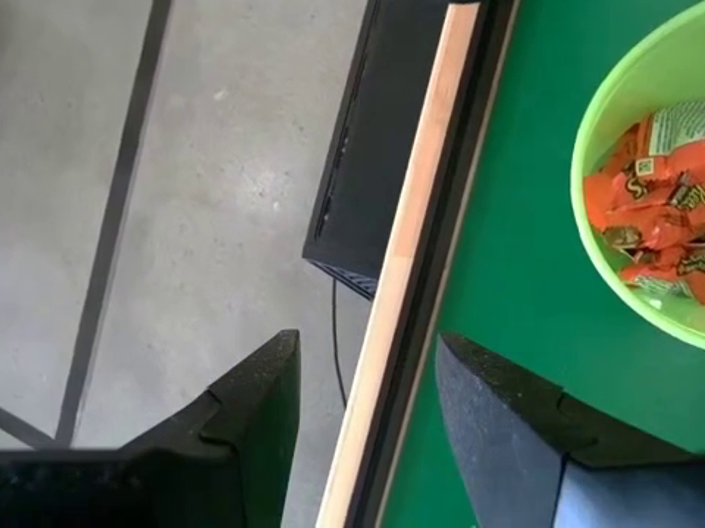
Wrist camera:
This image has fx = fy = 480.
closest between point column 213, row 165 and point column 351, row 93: point column 351, row 93
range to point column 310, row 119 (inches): 50.2
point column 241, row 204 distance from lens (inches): 52.7
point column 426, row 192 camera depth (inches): 13.1
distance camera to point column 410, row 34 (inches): 27.6
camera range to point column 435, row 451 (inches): 13.3
